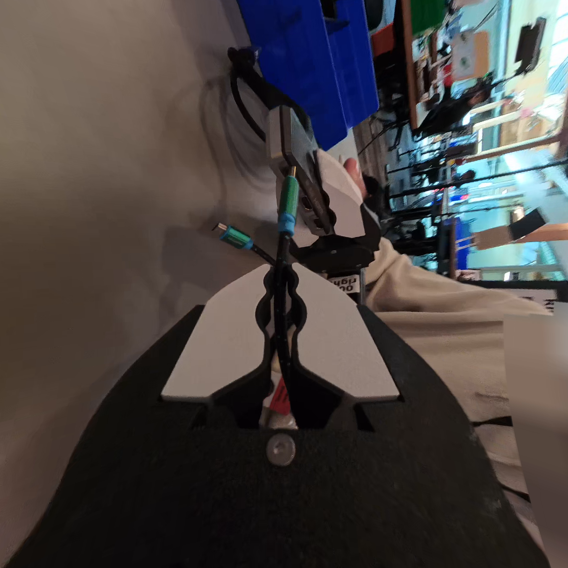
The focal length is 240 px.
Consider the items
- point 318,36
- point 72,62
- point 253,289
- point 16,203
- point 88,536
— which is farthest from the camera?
point 318,36

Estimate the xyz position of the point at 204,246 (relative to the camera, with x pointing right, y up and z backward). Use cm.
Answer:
(-8.5, 4.1, -25.7)

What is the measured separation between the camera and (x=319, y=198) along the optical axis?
0.587 ft

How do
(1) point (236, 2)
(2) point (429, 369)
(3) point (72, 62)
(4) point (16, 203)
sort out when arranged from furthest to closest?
1. (1) point (236, 2)
2. (3) point (72, 62)
3. (4) point (16, 203)
4. (2) point (429, 369)

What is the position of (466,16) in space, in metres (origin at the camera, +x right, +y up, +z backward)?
(2.902, 4.263, -3.792)

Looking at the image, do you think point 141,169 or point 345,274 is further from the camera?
point 345,274

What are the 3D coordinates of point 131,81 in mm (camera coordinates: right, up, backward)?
(-128, 170, -200)

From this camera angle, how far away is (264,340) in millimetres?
79

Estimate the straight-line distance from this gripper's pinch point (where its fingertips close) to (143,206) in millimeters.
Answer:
149

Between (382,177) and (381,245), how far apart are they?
3.535m

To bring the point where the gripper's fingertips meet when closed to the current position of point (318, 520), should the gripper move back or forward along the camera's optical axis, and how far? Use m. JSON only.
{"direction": "back", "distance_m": 0.103}

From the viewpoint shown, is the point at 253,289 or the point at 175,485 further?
the point at 253,289

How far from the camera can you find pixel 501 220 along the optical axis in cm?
394.2

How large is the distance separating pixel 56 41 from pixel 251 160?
0.625 feet

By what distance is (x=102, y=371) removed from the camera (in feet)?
0.599

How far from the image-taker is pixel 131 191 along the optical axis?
20.0 centimetres

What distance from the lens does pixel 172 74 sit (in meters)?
0.229

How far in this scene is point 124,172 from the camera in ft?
0.641

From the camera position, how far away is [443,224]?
2.590 metres

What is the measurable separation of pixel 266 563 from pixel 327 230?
198 millimetres

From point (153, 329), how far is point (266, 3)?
1.281 ft

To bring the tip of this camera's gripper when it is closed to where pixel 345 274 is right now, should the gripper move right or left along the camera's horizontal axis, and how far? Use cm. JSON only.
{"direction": "right", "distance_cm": 7.4}

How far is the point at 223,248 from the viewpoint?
0.913 ft

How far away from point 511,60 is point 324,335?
22.384 feet

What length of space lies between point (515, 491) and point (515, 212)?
9.094 feet

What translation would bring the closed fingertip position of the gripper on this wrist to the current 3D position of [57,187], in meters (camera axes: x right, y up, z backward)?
(-0.153, 0.056, -0.020)

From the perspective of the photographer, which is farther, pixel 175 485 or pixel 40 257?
pixel 40 257
